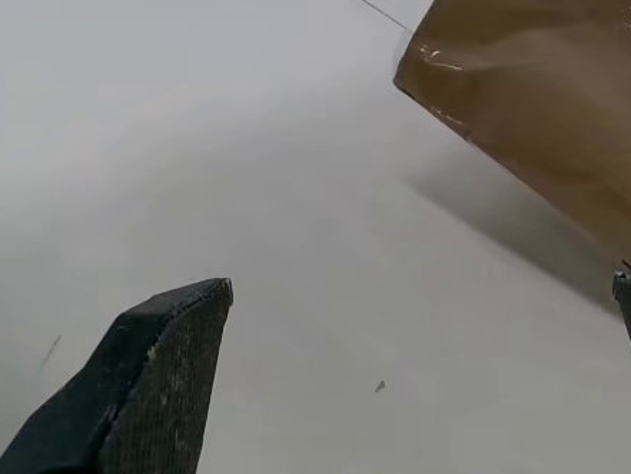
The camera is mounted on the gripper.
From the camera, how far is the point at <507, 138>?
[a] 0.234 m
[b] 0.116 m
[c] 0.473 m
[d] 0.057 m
[a]
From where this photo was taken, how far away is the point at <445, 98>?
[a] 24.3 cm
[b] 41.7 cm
[a]
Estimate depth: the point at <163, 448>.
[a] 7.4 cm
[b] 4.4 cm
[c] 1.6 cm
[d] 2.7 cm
[a]
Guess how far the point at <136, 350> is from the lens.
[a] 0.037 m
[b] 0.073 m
[b]
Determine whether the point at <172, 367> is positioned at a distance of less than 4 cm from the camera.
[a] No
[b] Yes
[a]
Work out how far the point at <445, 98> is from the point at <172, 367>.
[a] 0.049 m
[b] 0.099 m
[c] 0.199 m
[c]
